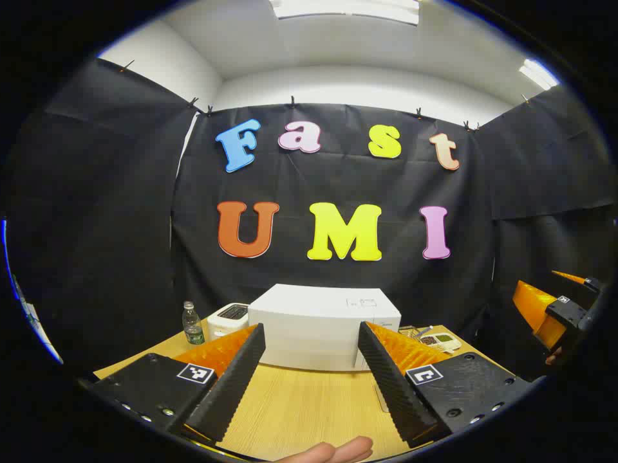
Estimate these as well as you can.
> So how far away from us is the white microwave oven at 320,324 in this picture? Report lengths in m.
0.434 metres
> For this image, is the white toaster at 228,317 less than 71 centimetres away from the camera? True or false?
True
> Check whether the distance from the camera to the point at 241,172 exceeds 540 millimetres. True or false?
True
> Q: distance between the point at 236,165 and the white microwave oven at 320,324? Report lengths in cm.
90.6 centimetres
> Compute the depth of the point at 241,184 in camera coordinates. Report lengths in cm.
94.6 centimetres
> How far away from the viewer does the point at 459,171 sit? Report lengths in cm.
84.0 centimetres
